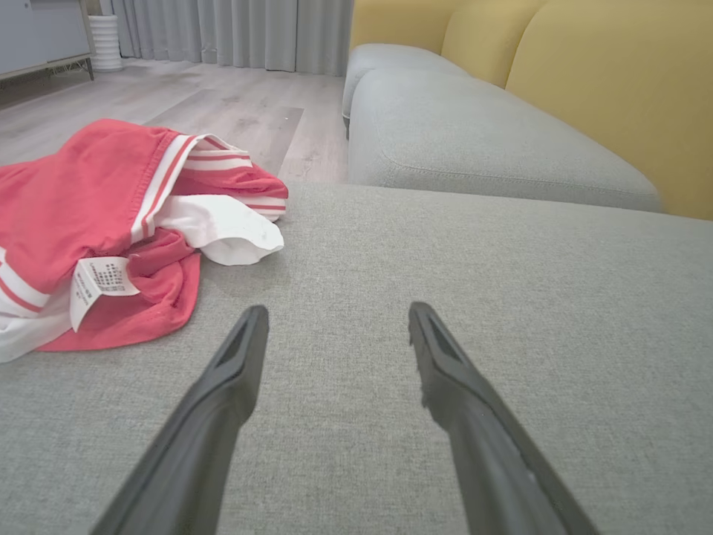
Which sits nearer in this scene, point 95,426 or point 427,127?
point 95,426

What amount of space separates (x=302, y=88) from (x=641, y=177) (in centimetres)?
260.3

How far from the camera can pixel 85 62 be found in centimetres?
258.5

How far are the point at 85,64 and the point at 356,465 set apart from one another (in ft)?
11.997

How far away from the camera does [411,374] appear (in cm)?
20.9

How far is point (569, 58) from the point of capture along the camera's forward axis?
113.8 centimetres

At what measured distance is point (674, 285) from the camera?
309mm

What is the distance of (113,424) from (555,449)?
0.223m

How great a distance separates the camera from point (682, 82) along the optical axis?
0.735 meters

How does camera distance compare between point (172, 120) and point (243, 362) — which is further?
point (172, 120)

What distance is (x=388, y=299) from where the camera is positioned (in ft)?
0.842

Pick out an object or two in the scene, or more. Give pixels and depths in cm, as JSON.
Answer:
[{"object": "garment", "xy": [70, 229], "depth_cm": 21.0}]

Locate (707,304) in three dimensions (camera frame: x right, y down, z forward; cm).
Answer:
(28.2, 2.9, 29.3)

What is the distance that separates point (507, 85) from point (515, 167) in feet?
3.594

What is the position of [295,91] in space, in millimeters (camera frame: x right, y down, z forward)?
(-458, -1322, 2748)

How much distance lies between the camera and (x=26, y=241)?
0.194 m

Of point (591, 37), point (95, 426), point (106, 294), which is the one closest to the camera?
point (95, 426)

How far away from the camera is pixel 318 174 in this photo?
144.8 centimetres
